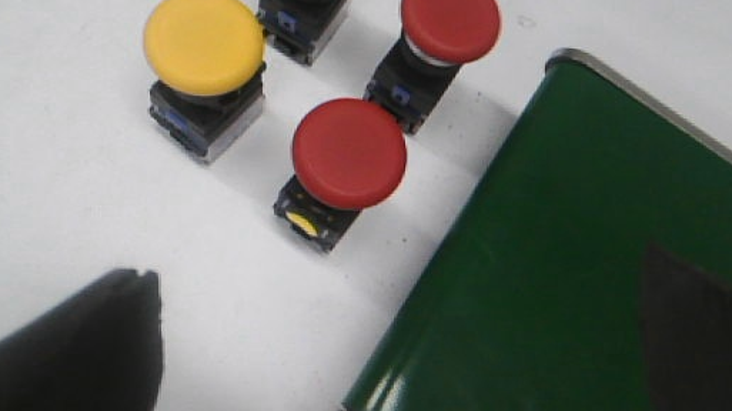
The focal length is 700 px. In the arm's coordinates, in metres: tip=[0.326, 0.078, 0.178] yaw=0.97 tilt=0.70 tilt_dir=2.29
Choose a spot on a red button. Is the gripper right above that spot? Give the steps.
Red button: at (348, 153)
Spot straight below the gripper: (290, 370)
Offset right in the picture ≈ 0.007 m
Offset up in the picture ≈ 0.068 m
Picture right, in the arm's axes = (cos(yaw), sin(yaw)) = (cos(0.97), sin(0.97)) = (0.565, 0.825)
Picture up, in the arm's axes = (-sin(yaw), cos(yaw)) = (-0.825, 0.565)
Move = offset right · picture right + offset up · picture up = 0.007 · (0.565, 0.825) + 0.068 · (-0.825, 0.565) = (-0.052, 0.044) m
New position = tip + move = (0.326, 0.078) + (-0.052, 0.044) = (0.274, 0.122) m
Distance to move = √((-0.052)² + 0.044²) = 0.068 m
Lined up (within 0.02 m)? 0.068 ≥ 0.02, so no
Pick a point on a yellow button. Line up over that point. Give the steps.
Yellow button: at (203, 36)
Spot straight below the gripper: (290, 370)
Offset right in the picture ≈ -0.044 m
Offset up in the picture ≈ 0.105 m
Picture right, in the arm's axes = (cos(yaw), sin(yaw)) = (cos(0.97), sin(0.97)) = (0.565, 0.825)
Picture up, in the arm's axes = (-sin(yaw), cos(yaw)) = (-0.825, 0.565)
Move = offset right · picture right + offset up · picture up = -0.044 · (0.565, 0.825) + 0.105 · (-0.825, 0.565) = (-0.111, 0.023) m
New position = tip + move = (0.326, 0.078) + (-0.111, 0.023) = (0.215, 0.101) m
Distance to move = √((-0.111)² + 0.023²) = 0.113 m
Already lined up (within 0.02 m)? 0.113 ≥ 0.02, so no
